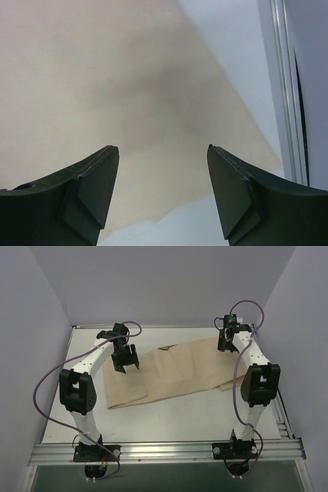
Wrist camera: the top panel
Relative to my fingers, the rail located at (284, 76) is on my right.
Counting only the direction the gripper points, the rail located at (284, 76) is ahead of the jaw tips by 168mm.
